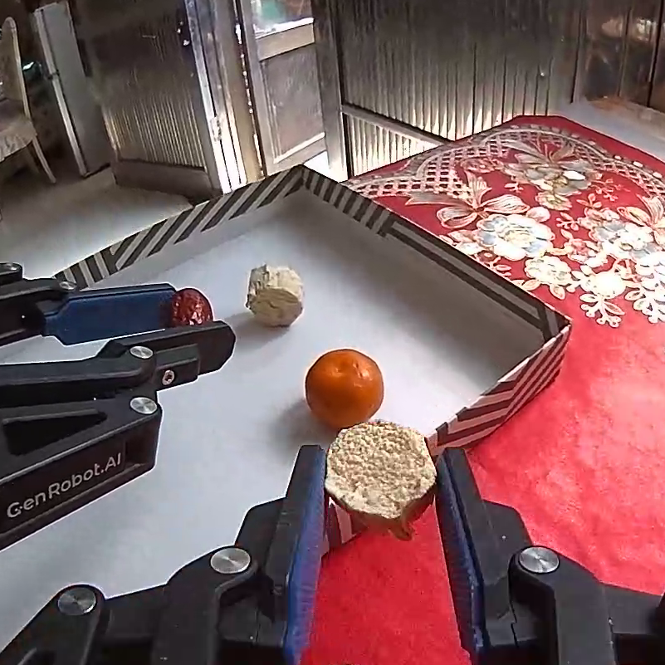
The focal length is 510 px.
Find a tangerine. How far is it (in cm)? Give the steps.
Location: (342, 387)
Edge pixels: (306, 400), (381, 375)
Size in the image = √((381 − 306)² + (400 − 375)²) = 79 px
Physical size ≈ 3.3 cm
Depth = focal length × physical size / size in the image = 510 × 3.3 / 79 = 21.3 cm
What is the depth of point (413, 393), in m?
0.236
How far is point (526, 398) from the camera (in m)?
0.225
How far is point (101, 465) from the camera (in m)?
0.103
